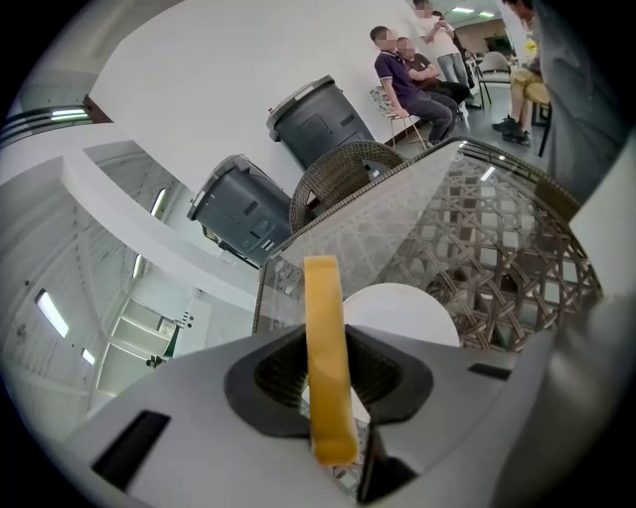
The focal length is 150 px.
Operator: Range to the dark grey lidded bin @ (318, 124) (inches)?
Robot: about 31.2 inches
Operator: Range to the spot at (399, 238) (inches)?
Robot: about 8.8 inches
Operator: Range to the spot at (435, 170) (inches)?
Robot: about 9.2 inches
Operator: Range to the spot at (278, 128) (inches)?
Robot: about 30.8 inches
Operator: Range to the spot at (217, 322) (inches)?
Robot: about 110.6 inches
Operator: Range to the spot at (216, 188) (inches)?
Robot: about 31.7 inches
